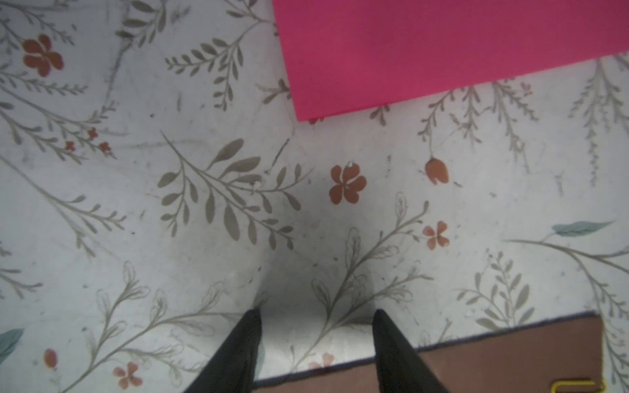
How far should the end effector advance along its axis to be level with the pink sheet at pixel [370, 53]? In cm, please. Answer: 3.9cm
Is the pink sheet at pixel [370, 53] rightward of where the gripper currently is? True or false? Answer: true
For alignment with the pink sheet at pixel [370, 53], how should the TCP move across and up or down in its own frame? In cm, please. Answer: right by 2.2cm, then up by 9.6cm
